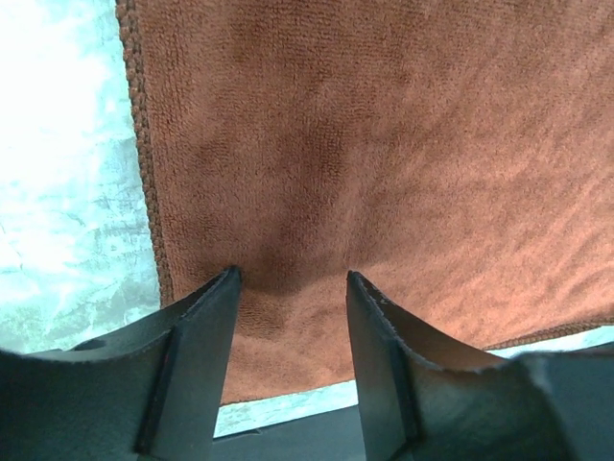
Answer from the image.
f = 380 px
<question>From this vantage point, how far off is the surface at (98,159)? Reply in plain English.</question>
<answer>The surface at (98,159) sits about 11.1 centimetres away.</answer>
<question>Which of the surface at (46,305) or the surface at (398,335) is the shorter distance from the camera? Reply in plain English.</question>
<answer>The surface at (398,335) is closest.</answer>
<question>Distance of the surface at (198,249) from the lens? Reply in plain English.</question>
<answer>Approximately 13.3 centimetres.</answer>
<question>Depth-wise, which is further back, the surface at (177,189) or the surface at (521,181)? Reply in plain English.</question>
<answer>The surface at (521,181) is more distant.</answer>
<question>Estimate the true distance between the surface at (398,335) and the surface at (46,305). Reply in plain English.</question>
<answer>Straight line: 12.5 centimetres.</answer>
